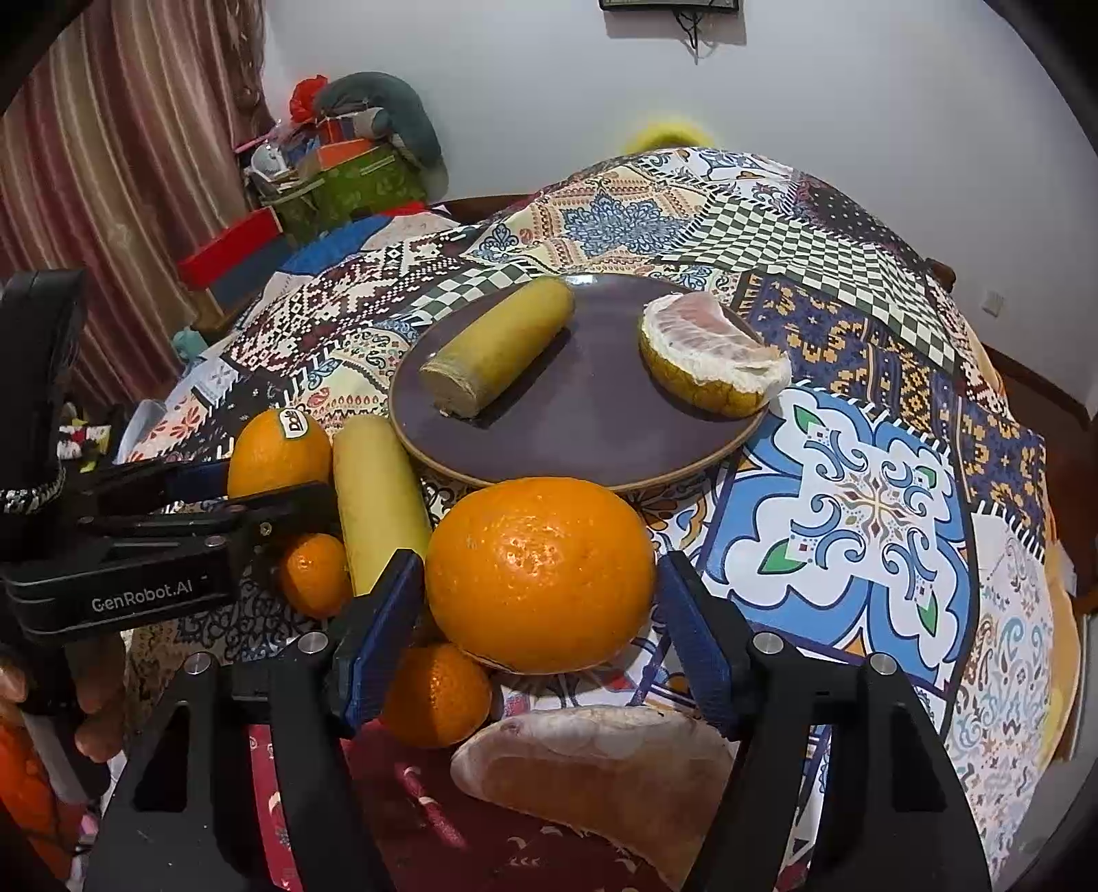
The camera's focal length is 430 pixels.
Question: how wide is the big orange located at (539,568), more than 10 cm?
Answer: no

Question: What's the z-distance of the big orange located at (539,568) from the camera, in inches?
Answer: 3.9 in

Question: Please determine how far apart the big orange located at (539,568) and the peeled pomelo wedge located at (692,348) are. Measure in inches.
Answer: 5.0 in

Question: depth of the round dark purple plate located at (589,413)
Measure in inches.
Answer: 7.8 in

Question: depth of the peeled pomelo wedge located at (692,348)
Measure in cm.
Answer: 17.5 cm

